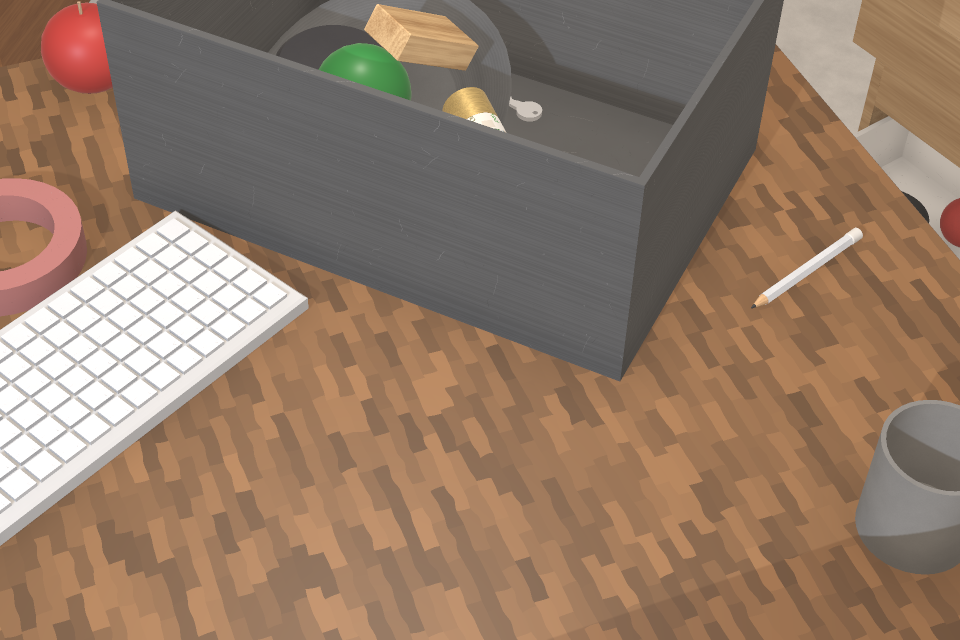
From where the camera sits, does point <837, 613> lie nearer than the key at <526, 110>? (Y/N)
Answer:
Y
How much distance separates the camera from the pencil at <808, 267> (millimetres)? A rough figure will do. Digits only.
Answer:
1087
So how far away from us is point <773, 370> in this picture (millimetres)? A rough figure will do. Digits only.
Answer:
1033
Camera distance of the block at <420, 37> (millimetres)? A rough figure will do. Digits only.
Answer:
1053
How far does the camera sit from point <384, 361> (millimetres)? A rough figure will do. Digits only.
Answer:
1032
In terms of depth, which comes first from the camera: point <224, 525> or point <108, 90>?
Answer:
point <224, 525>
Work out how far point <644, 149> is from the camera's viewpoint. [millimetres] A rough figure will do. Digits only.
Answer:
1178
